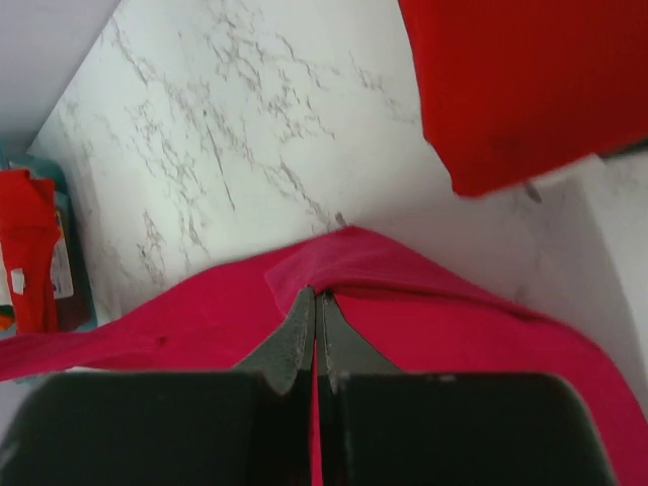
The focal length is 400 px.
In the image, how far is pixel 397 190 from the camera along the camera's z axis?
26.3cm

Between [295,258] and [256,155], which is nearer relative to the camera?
[295,258]

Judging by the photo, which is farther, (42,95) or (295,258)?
(42,95)

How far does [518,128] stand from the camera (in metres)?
0.119

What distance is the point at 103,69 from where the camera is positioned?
0.474 meters

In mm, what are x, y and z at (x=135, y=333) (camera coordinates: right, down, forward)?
(-186, 89, 390)

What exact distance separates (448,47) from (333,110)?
16.1cm

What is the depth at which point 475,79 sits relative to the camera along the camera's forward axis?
0.125 metres

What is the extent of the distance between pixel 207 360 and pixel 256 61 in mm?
266

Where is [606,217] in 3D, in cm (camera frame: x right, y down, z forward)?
(14.2, -1.3, 19.5)

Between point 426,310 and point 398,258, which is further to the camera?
point 398,258

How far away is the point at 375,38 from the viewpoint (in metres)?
0.256

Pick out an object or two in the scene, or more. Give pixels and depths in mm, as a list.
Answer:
- cloth (456, 335): 230 mm

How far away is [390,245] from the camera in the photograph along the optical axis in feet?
0.866

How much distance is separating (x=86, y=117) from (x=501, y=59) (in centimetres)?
55.6

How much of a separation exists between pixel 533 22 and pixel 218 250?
33.0cm

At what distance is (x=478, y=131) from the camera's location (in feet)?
0.414

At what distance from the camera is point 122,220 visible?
50.3 cm
